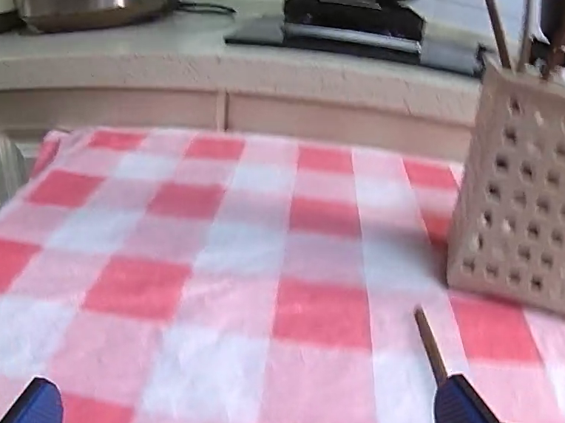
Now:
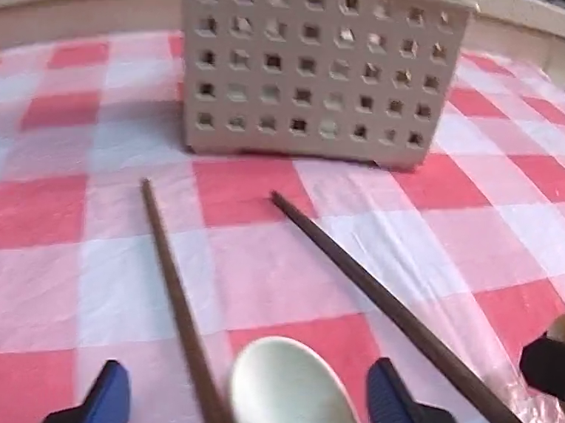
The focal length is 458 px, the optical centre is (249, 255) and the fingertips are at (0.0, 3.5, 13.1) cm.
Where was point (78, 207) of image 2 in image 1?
[364, 319]
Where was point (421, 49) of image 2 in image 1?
out of view
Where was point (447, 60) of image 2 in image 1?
out of view
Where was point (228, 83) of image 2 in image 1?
[495, 241]
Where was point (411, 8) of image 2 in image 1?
out of view
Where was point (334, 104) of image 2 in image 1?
out of view
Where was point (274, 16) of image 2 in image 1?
[543, 196]
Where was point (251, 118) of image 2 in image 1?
[504, 272]
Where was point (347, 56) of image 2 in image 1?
out of view
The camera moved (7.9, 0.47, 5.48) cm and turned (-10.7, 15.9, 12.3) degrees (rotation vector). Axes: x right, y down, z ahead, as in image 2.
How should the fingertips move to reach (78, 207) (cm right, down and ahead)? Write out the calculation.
In image 1: (364, 319)
Lens distortion: too large to triangulate
Estimated depth ≈ 21.6 cm
Right of the camera ≈ -8.5 cm
Down from the camera ≈ -2.4 cm
Offset = (right, down, depth) - fingertips = (-8.5, -2.4, 21.6) - (0.0, 3.5, 13.1) = (-8.5, -5.9, 8.5) cm
Would closing now pinch that exact spot? no
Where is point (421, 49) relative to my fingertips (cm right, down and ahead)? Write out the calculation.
In image 1: out of view, so can't triangulate
Estimated depth ≈ 20.2 cm
Right of the camera ≈ 8.7 cm
Down from the camera ≈ -10.4 cm
Offset = (right, down, depth) - fingertips = (8.7, -10.4, 20.2) - (0.0, 3.5, 13.1) = (8.7, -13.9, 7.1) cm
Would closing now pinch that exact spot? no
